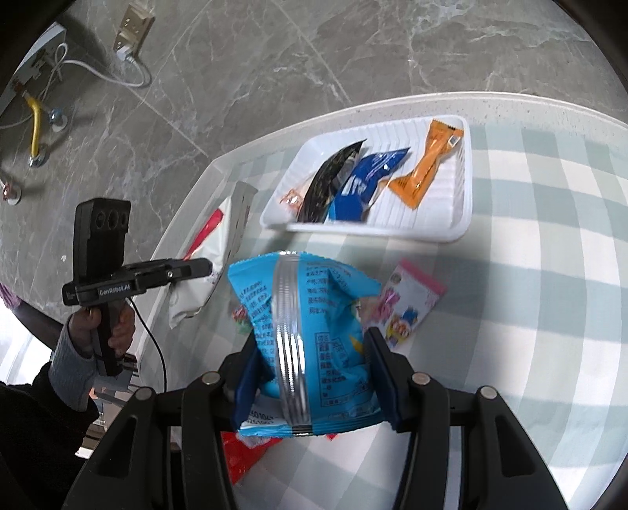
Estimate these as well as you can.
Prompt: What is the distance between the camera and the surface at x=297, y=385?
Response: 83 mm.

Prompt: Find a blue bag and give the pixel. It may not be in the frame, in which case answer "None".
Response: x=310, y=337

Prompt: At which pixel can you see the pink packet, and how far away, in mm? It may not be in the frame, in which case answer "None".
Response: x=408, y=302, 193 mm

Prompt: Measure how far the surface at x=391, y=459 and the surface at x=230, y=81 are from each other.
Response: 580 mm.

